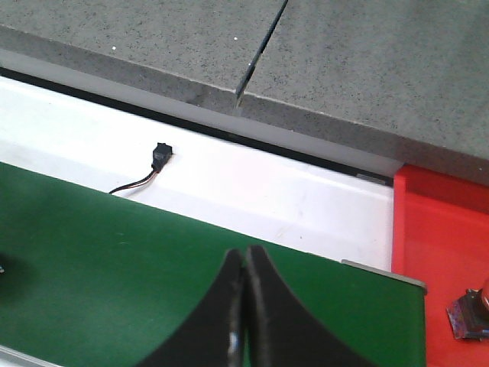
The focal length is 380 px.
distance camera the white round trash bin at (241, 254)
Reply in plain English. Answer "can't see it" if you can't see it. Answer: can't see it
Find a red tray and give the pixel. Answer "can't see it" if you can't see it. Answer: (439, 245)
